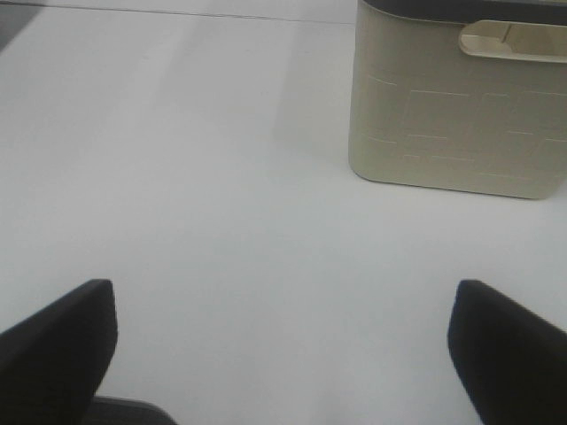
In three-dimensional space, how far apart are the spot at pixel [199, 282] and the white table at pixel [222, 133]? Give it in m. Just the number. 0.197
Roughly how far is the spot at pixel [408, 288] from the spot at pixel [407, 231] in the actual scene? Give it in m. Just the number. 0.061
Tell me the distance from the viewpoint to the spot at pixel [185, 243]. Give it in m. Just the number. 0.416
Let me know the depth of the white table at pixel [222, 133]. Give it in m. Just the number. 0.517
